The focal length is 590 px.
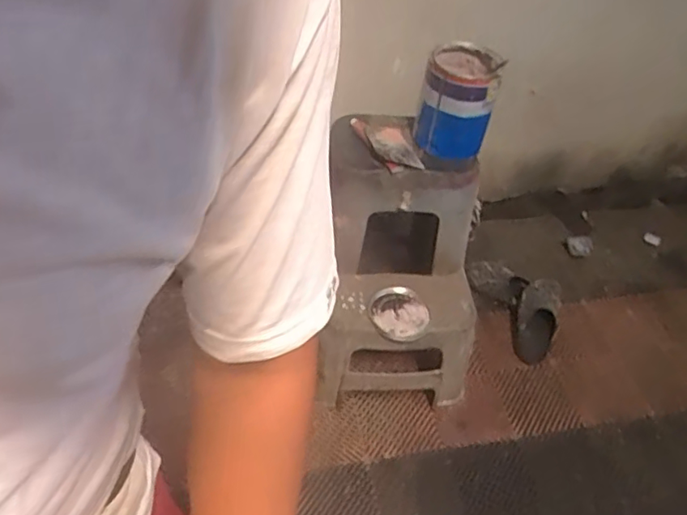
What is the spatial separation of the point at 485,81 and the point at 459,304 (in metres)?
0.52

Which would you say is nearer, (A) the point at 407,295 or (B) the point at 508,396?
(A) the point at 407,295

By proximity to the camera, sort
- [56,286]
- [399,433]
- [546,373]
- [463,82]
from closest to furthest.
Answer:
[56,286] < [463,82] < [399,433] < [546,373]

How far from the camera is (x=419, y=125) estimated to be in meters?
1.34

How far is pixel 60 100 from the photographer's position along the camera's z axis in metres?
0.20

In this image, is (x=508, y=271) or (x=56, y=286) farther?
(x=508, y=271)

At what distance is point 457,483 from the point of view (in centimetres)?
146.2

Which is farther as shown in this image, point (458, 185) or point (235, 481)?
point (458, 185)

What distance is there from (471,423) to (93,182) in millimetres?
1488

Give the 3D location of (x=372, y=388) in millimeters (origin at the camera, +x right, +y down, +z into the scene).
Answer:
(72, 329, 1485)

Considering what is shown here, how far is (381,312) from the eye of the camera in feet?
4.58

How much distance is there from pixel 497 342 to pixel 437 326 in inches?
16.54

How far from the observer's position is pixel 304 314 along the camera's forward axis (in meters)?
0.38

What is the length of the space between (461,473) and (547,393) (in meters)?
0.33

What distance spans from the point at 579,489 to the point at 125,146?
1532mm

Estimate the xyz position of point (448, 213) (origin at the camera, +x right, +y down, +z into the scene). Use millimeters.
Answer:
(242, -102, 1365)

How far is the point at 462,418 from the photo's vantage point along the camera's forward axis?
156.9cm

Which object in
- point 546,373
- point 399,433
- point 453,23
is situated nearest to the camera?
point 399,433

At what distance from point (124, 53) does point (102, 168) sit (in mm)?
43

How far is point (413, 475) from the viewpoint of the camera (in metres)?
1.45

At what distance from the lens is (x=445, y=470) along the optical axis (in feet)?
4.86

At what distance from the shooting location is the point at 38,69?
0.20 metres

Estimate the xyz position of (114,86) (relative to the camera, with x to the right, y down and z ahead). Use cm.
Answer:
(-8.4, -6.3, 21.7)
